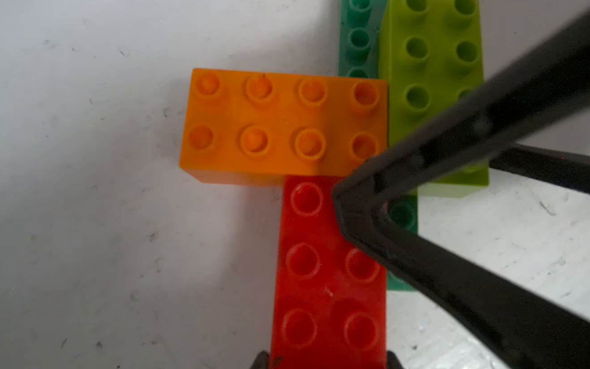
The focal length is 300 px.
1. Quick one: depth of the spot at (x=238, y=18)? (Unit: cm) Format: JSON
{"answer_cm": 14.8}
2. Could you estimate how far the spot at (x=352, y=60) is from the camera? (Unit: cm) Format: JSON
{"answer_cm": 12.0}
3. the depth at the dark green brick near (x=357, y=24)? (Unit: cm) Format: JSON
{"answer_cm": 12.3}
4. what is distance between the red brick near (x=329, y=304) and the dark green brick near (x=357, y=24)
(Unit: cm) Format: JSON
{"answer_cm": 10.2}
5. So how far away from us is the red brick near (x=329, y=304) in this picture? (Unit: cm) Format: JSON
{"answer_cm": 8.4}
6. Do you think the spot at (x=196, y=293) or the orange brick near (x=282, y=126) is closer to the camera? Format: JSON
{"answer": "orange brick near (x=282, y=126)"}
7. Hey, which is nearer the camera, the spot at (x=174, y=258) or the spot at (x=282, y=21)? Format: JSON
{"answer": "spot at (x=174, y=258)"}
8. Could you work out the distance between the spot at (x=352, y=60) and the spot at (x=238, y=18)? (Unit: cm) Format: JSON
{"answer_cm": 6.2}
